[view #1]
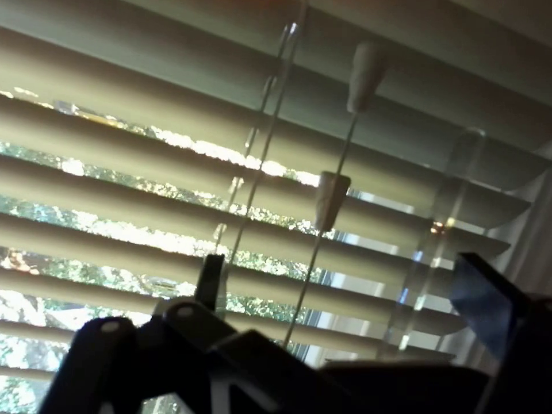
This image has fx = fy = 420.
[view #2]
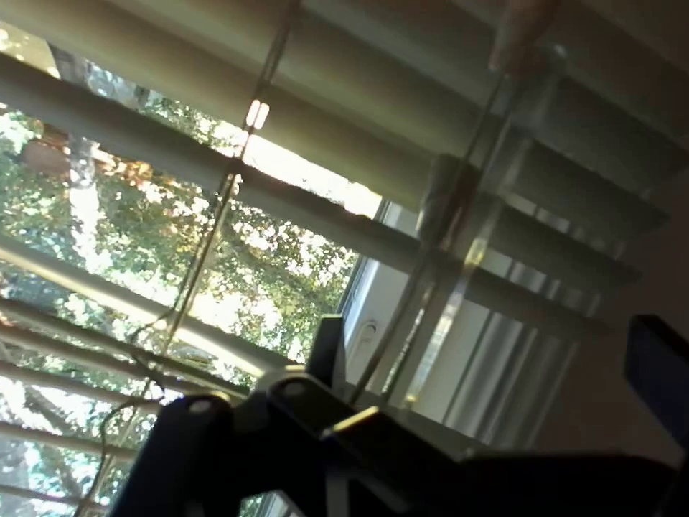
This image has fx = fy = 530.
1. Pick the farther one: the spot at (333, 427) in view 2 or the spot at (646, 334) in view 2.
the spot at (646, 334) in view 2
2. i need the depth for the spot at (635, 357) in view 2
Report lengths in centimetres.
14.9 cm
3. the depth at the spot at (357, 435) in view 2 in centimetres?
9.1 cm
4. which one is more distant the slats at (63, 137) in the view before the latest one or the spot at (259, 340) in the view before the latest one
the slats at (63, 137) in the view before the latest one
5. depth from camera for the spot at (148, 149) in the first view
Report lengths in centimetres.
15.7 cm
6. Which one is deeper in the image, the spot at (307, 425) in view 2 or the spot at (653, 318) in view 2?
the spot at (653, 318) in view 2
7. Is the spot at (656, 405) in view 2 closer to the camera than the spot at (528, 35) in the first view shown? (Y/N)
Y
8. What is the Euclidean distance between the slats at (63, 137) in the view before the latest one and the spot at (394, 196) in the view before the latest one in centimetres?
13.6 cm
